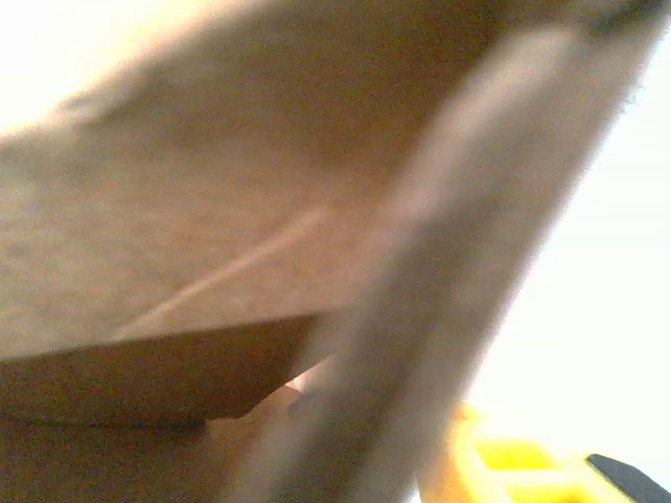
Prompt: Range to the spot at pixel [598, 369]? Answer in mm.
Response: 152 millimeters.

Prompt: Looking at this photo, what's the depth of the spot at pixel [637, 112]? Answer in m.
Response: Its depth is about 0.189 meters.

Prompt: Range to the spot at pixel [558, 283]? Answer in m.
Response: I'd say 0.166 meters.

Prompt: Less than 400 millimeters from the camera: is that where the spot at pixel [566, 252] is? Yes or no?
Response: Yes

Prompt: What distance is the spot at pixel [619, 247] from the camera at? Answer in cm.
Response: It's roughly 16.8 centimeters from the lens.

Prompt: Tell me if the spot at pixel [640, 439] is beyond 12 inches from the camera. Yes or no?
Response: No

